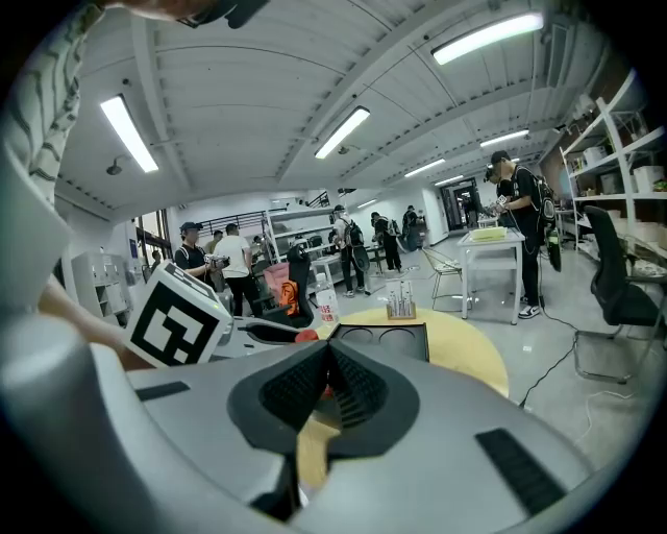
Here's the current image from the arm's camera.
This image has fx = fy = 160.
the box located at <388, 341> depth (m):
0.3
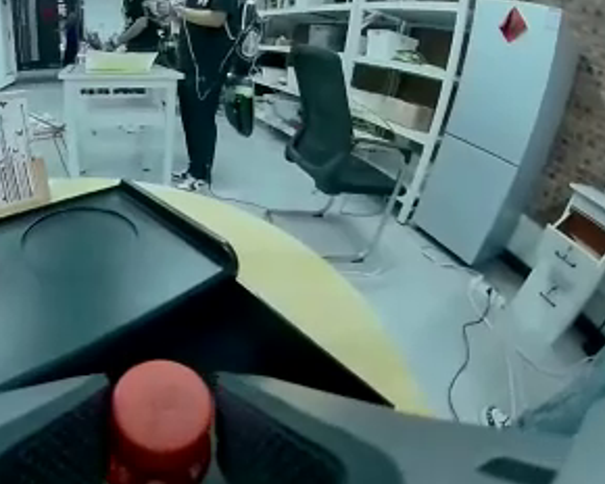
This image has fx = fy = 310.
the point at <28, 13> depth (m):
3.2
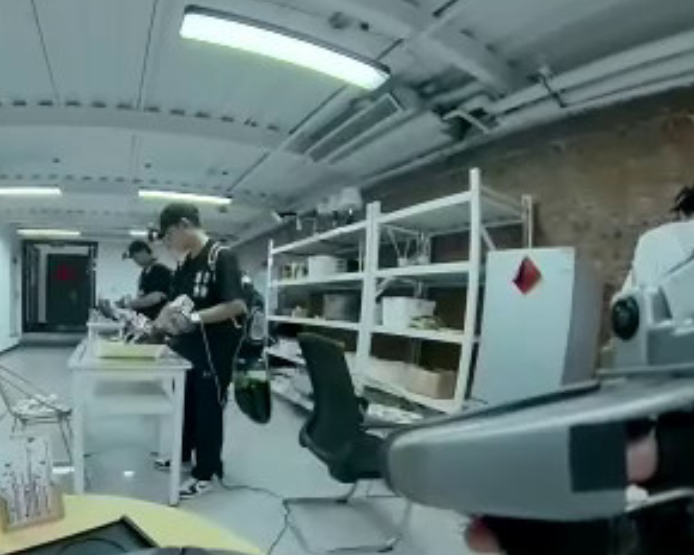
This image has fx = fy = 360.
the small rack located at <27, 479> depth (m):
0.3
